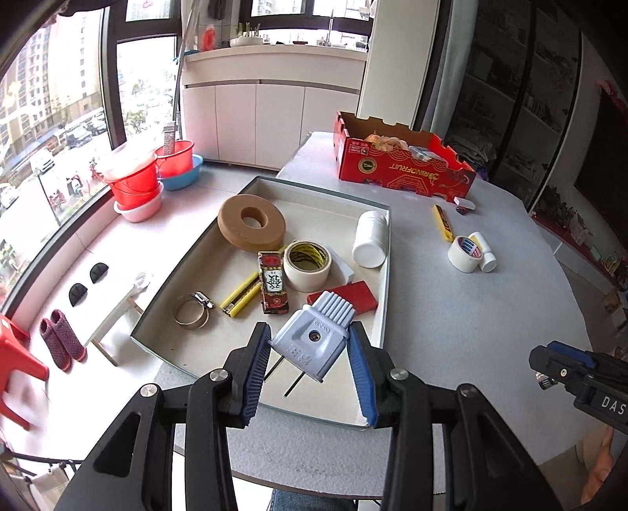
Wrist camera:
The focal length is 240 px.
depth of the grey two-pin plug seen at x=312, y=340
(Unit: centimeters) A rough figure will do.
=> The grey two-pin plug seen at x=312, y=340 is at a depth of 11 cm.
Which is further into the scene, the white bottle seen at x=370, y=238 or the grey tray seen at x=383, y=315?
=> Comparing the white bottle seen at x=370, y=238 with the grey tray seen at x=383, y=315, the object at greater depth is the white bottle.
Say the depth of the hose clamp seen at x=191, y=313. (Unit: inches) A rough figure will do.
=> The camera sees the hose clamp seen at x=191, y=313 at a depth of 9 in.
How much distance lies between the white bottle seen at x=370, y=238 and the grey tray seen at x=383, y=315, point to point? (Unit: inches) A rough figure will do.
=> The white bottle seen at x=370, y=238 and the grey tray seen at x=383, y=315 are 4 in apart.
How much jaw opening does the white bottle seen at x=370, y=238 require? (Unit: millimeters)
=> To grasp the white bottle seen at x=370, y=238, the gripper must open about 40 mm.
